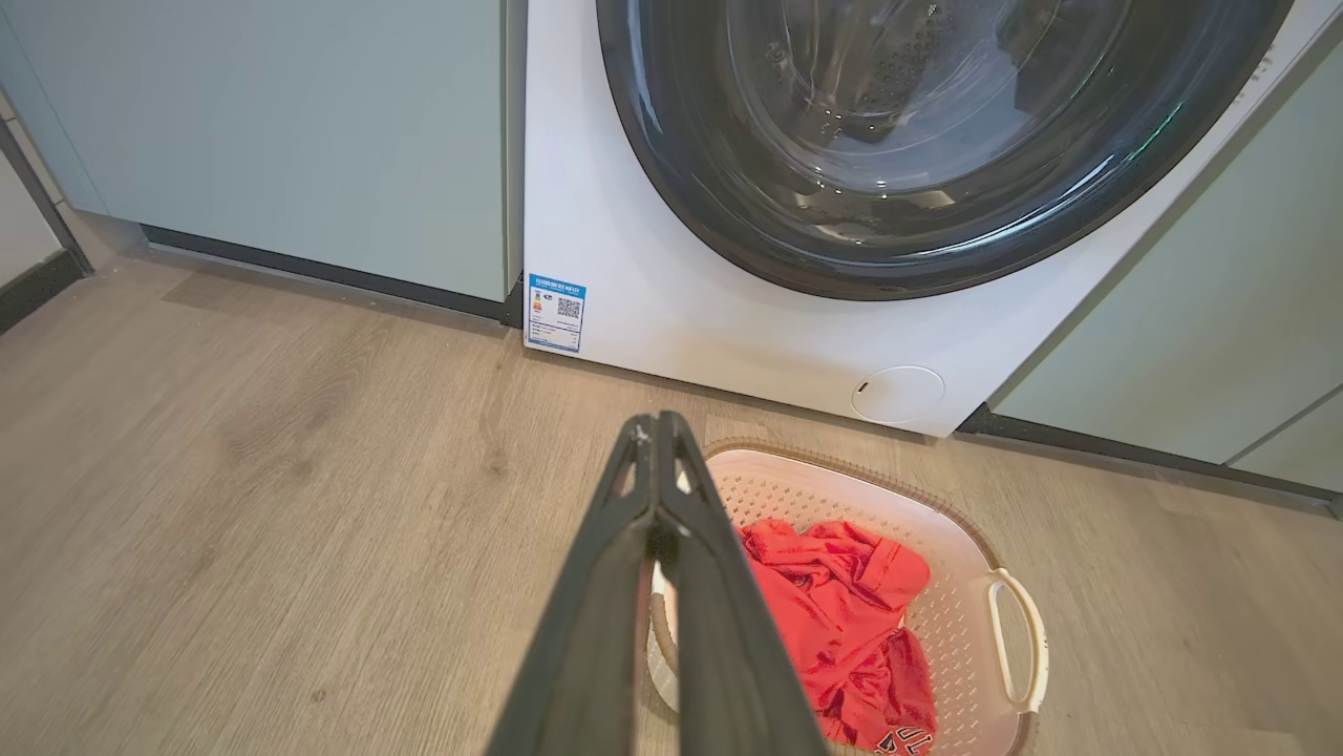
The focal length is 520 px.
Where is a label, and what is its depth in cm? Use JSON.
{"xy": [557, 300], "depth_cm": 61.1}
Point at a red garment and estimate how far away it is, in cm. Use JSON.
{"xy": [841, 579], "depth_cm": 47.9}
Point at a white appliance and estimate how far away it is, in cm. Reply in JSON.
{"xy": [1046, 132], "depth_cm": 41.5}
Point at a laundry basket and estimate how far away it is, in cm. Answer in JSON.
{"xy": [794, 486], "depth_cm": 50.1}
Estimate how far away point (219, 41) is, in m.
0.44
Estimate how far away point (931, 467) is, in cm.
71.0
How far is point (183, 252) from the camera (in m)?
0.71
